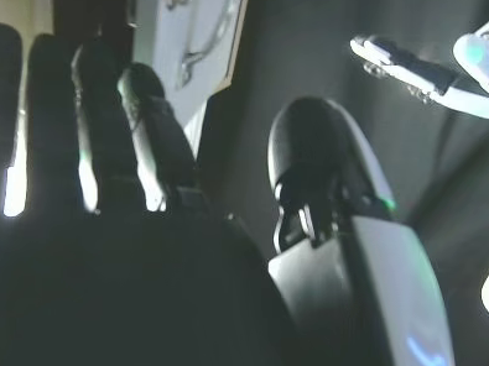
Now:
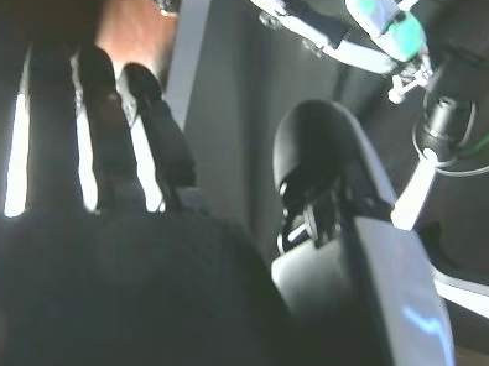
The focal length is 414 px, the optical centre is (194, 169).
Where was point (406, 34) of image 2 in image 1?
out of view
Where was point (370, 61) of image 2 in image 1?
[480, 107]
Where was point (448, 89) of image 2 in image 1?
out of view
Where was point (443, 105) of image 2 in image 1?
out of view
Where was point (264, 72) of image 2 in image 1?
[364, 117]
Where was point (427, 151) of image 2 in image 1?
out of view
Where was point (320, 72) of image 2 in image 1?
[423, 119]
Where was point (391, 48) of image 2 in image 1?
out of view
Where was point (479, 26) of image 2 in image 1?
out of view
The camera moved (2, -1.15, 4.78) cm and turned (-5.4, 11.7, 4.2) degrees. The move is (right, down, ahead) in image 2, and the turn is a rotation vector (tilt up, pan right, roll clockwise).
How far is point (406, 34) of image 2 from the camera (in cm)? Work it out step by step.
Same point in image 1: out of view, so can't triangulate
Estimated depth ~ 43.4 cm
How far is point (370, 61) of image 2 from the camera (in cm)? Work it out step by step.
Same point in image 1: (480, 107)
Lens distortion: small
Corrected for the turn = (480, 107) rotated by (5.4, -11.7, -4.2) degrees = (367, 59)
Disparity in x = 367 - 370 = -3 px, too small to triangulate
Estimated depth ~ 48.2 cm
